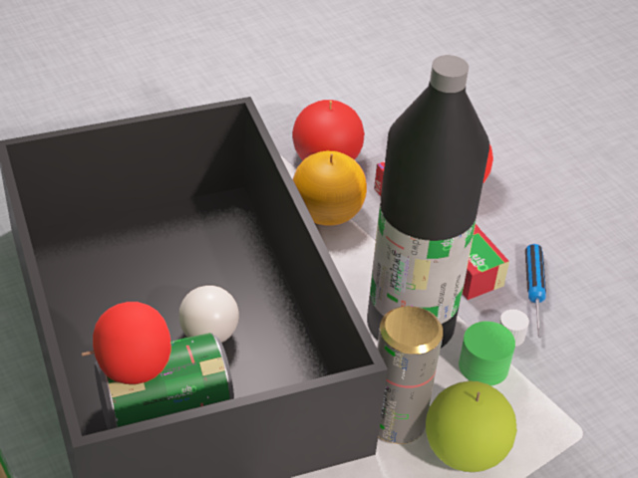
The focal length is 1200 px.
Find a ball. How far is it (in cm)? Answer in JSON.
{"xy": [208, 313], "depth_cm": 111.2}
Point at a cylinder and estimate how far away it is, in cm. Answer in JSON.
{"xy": [486, 353], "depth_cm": 111.5}
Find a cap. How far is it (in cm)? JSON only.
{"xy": [515, 324], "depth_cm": 116.2}
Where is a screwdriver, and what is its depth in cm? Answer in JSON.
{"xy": [535, 278], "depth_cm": 121.5}
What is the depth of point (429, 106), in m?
0.985
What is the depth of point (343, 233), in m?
1.274
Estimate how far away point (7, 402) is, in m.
1.094
